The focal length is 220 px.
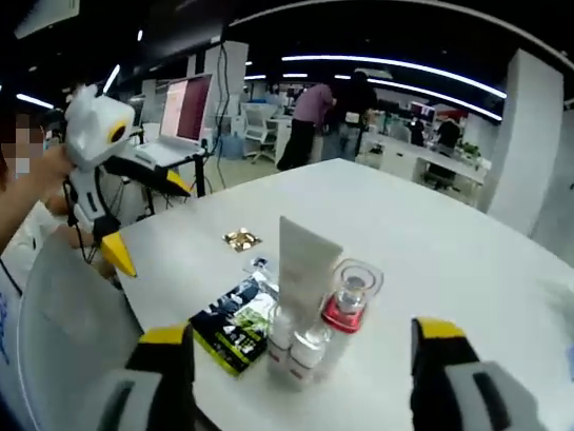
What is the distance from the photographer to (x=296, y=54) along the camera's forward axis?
412.2 centimetres

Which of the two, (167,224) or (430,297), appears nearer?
(430,297)

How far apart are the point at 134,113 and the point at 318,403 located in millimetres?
386

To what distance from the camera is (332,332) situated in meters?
0.166

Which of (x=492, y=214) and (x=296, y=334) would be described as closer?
(x=296, y=334)

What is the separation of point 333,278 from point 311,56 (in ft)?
17.643

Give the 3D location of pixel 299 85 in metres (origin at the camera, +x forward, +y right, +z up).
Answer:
(4.480, 0.241, 2.990)

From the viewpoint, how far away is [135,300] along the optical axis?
285 mm

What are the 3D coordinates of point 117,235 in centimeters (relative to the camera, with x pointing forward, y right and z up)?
(17.2, -16.9, -1.7)

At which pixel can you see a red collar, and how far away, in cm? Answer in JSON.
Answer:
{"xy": [344, 309], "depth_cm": 16.4}

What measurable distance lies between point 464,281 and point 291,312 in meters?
0.441

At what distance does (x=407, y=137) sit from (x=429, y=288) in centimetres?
341.6

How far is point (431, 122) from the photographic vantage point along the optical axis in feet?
11.635

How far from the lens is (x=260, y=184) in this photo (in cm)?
74.3

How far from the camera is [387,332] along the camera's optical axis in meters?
0.274

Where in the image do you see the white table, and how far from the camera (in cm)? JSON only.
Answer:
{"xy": [473, 279], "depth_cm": 36.5}

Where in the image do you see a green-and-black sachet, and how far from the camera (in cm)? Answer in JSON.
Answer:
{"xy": [232, 329], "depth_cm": 27.0}

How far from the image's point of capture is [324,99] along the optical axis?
2.314 metres

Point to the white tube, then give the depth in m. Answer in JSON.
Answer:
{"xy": [304, 262], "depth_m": 0.177}

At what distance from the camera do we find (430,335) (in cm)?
7.6

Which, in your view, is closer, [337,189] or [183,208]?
[183,208]
